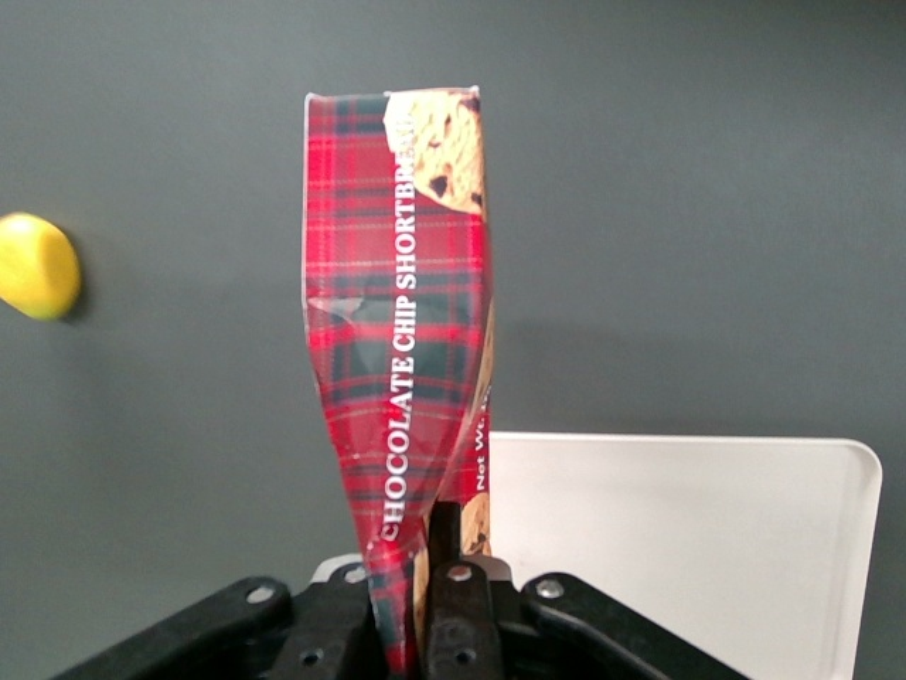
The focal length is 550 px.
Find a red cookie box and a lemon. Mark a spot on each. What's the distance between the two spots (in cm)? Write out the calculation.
Red cookie box: at (404, 354), depth ≈ 10.2 cm
Lemon: at (36, 267), depth ≈ 43.9 cm
Offset across the image ≈ 33.5 cm
Depth offset = 43.9 - 10.2 = 33.7 cm
Distance = √(offset across the image² + depth offset²) = √(33.5² + 33.7²) = 47.5 cm
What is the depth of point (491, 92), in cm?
43.6
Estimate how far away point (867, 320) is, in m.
0.450
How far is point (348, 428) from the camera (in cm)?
10.0
